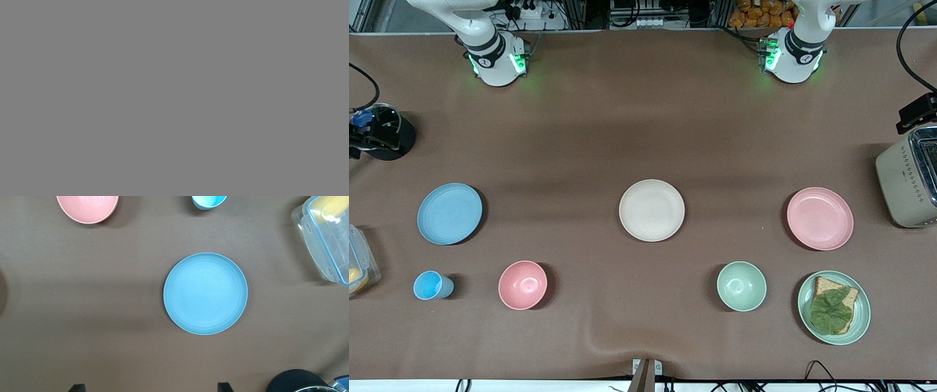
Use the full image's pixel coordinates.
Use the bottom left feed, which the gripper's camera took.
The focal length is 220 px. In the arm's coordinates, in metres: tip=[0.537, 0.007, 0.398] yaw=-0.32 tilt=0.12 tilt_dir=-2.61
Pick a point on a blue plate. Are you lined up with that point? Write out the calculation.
Blue plate: pixel (205, 293)
Going straight down, the gripper lands at: (173, 296)
Error right in the image ≈ 0.077 m
Error up in the image ≈ 0.008 m
Image right, in the arm's axes = (cos(yaw), sin(yaw)) = (cos(-0.32), sin(-0.32)) = (0.949, -0.315)
Image up, in the arm's axes = (-sin(yaw), cos(yaw)) = (0.315, 0.949)
Move = error right * image right + error up * image up = 0.077 * (0.949, -0.315) + 0.008 * (0.315, 0.949) = (0.076, -0.017) m
Goal = tip + move = (0.537, 0.007) + (0.076, -0.017) = (0.613, -0.010) m
Distance to move = sqrt(0.076^2 + (-0.017)^2) = 0.078 m
Lined up (within 0.02 m)? 0.078 >= 0.02, so no
